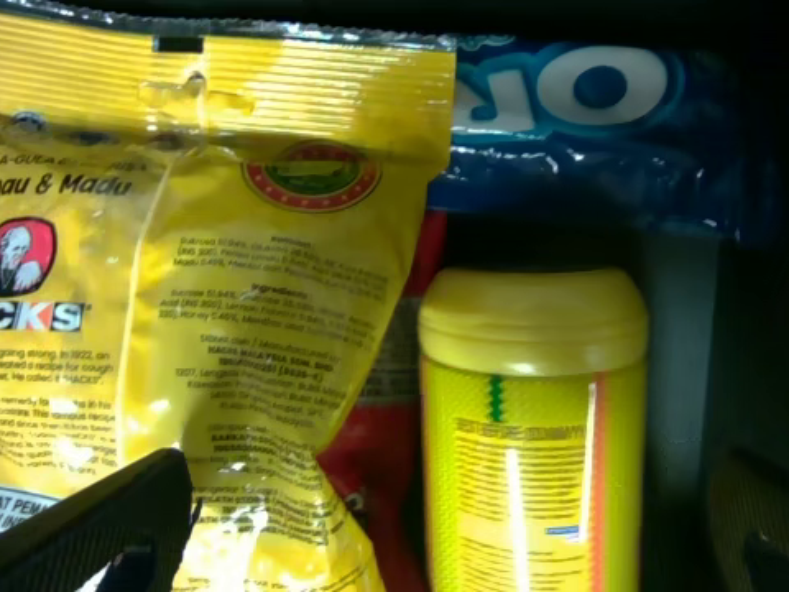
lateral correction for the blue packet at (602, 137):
right
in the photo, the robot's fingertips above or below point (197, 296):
below
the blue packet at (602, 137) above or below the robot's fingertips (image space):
above
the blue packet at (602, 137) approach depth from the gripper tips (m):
0.053
